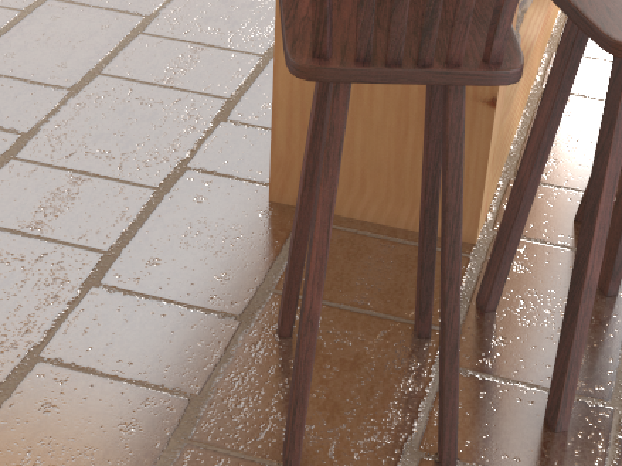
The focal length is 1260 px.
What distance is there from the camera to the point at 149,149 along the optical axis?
11.0 ft

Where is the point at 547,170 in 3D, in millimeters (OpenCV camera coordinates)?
(639, -168, 3377)

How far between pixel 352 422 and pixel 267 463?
0.21 meters

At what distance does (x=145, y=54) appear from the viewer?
3.83 meters

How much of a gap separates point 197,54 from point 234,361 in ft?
4.74

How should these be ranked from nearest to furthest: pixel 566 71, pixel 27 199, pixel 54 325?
1. pixel 566 71
2. pixel 54 325
3. pixel 27 199

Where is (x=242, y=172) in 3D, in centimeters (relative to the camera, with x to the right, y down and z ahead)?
(-18, -16, 330)

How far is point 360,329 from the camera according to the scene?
2779 millimetres

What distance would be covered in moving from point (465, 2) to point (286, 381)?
102 centimetres

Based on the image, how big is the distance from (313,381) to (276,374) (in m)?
0.08

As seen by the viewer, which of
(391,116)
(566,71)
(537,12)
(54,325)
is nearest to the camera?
(566,71)

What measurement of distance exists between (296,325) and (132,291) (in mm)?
386

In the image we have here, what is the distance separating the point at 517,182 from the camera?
2644mm

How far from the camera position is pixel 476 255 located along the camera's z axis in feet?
9.95

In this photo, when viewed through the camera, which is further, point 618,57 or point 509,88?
point 509,88

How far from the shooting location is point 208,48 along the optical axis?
388 cm

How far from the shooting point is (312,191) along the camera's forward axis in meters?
2.47

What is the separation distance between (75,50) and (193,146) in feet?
2.22

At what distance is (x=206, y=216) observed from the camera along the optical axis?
3.12 m

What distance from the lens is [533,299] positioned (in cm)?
290

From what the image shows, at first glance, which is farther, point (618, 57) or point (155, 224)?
point (155, 224)

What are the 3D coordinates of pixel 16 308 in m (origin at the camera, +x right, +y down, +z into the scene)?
(-0.65, 0.16, 2.78)

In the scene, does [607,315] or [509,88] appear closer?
[607,315]
